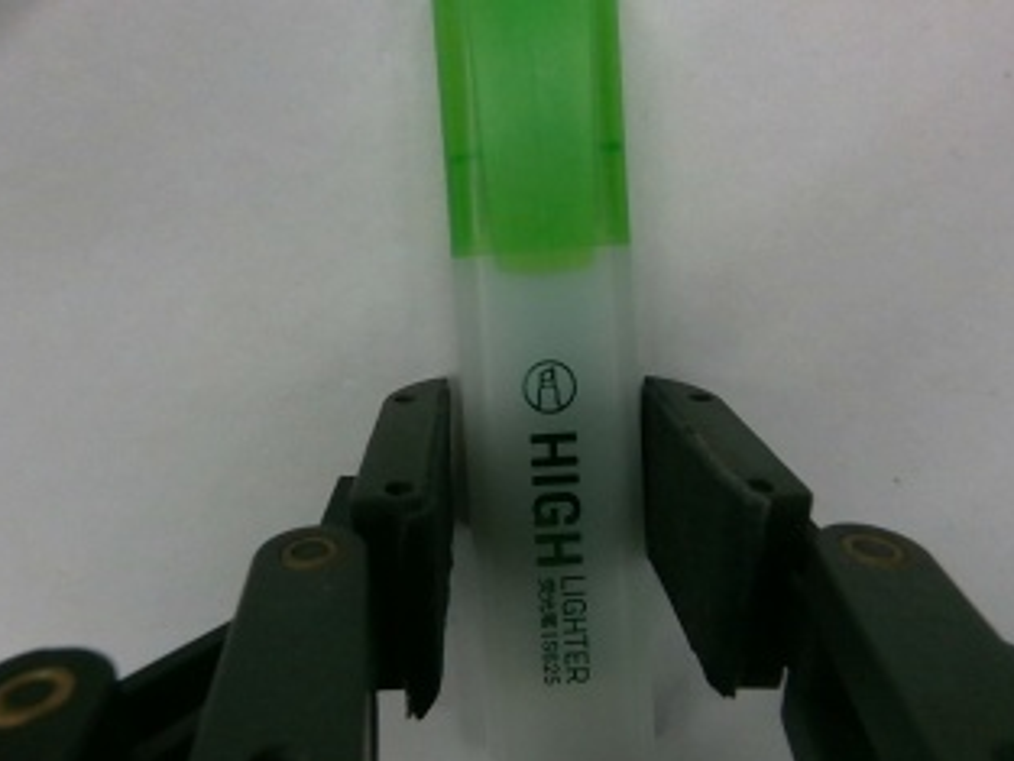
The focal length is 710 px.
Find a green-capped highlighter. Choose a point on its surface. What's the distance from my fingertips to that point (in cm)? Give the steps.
Where the fingertips would meet: pixel (549, 435), depth ~ 11.4 cm
Green-capped highlighter: pixel (526, 50), depth ~ 8.0 cm
Forward = object depth - fingertip depth = 8.0 - 11.4 = -3.4 cm
Right of the fingertips ~ -0.5 cm
Down from the fingertips ~ -4.6 cm
Straight-line distance = sqrt(forward**2 + right**2 + down**2) = sqrt((-3.4)**2 + (-0.5)**2 + (-4.6)**2) = 5.7 cm
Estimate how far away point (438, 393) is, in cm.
9.7
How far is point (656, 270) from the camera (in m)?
0.119
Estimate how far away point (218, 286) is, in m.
0.119
